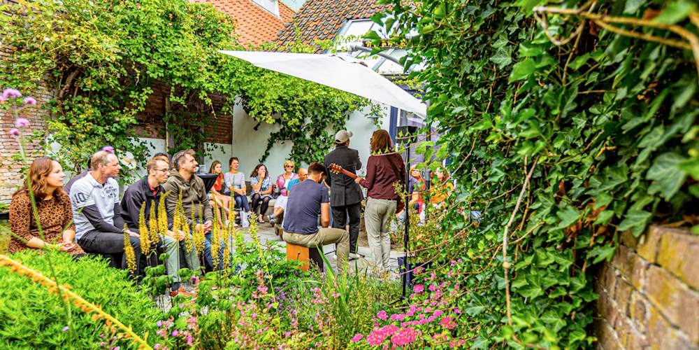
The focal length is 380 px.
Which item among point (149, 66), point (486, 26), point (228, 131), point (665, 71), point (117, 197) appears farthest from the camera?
point (228, 131)

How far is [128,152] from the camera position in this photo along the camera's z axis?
7812 mm

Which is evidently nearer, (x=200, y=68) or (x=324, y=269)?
(x=324, y=269)

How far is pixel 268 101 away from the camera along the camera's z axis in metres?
8.76

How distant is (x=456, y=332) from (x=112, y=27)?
770cm

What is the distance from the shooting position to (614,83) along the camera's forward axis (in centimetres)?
108

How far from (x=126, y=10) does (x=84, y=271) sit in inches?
263

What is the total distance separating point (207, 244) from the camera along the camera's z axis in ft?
14.2

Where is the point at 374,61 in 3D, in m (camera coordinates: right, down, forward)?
(0.53, -2.44, 8.06)

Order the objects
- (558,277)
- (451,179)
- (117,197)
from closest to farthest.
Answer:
(558,277) < (451,179) < (117,197)

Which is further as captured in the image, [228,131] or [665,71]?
[228,131]

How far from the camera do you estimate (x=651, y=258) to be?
102 cm

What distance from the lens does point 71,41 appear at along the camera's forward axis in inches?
250

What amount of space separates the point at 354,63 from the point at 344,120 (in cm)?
597

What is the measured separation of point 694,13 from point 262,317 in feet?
7.77

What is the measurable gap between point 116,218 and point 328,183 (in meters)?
3.06

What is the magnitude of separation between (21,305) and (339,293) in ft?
5.73

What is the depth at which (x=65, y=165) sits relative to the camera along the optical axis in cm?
639

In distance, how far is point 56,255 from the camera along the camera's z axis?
2.33 m

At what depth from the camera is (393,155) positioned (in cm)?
475

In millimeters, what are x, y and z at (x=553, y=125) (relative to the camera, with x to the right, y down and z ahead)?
(715, -172, 1313)

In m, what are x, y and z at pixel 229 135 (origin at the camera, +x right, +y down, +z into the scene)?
(-3.60, -1.19, 11.28)

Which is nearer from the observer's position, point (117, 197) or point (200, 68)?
point (117, 197)
